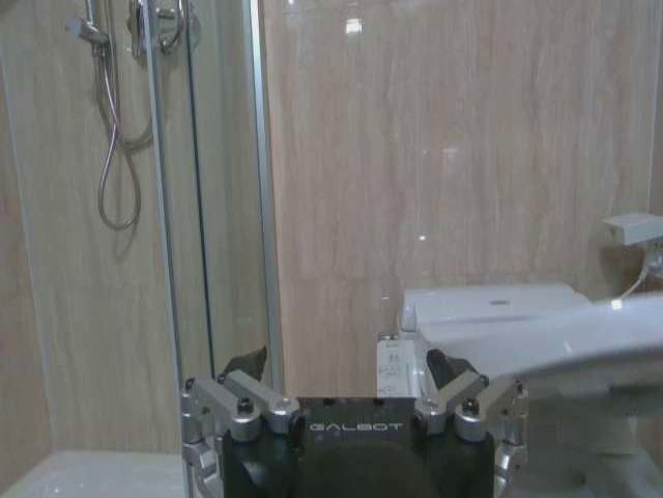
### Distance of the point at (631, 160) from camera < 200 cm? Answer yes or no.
Yes

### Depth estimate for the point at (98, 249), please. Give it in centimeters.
About 109.9 cm from the camera.

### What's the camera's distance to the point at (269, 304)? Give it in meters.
Maybe 1.053 m.

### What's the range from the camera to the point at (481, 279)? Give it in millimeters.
Roughly 993 mm from the viewpoint.

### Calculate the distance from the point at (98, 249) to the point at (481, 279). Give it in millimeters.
About 1213 mm apart.

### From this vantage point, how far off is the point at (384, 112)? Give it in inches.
Somewhere near 38.8 in.

